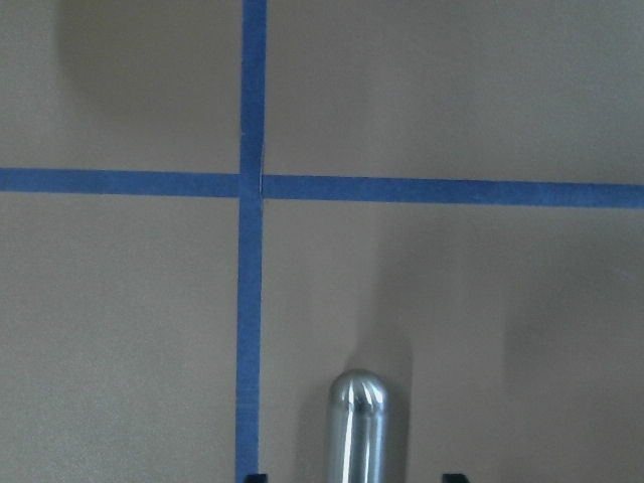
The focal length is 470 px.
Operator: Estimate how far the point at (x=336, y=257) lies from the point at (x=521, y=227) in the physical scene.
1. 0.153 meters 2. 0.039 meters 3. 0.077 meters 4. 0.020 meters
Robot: 3.
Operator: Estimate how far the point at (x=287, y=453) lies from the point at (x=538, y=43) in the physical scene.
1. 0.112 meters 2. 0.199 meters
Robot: 2.
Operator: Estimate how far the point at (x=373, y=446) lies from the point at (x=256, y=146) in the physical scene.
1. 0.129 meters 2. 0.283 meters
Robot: 1.
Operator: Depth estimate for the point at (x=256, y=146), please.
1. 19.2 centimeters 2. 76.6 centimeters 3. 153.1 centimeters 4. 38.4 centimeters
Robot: 1.
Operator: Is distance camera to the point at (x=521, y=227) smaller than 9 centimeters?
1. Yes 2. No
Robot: 2.
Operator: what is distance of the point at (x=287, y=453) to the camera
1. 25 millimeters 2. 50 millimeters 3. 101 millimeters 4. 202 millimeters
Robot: 4.
